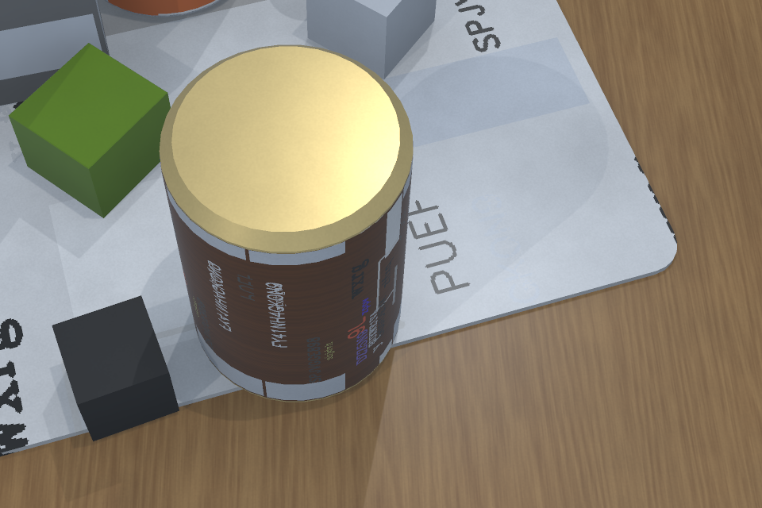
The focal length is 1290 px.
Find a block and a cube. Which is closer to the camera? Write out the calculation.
Block: at (93, 128), depth ≈ 46.6 cm
Cube: at (116, 367), depth ≈ 42.1 cm
Depths: 42.1 < 46.6
Closer to the camera: cube
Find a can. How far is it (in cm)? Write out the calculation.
Pixel: (290, 217)
Edge pixels: (172, 223), (407, 223)
Size in pixels = 407 - 172 = 235 px
Actual size ≈ 7.0 cm
Distance = focal length · actual size / size in pixels = 1290 · 7.0 / 235 = 38.4 cm
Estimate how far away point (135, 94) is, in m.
0.474
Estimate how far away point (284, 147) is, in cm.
37.1
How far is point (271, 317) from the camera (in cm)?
39.2
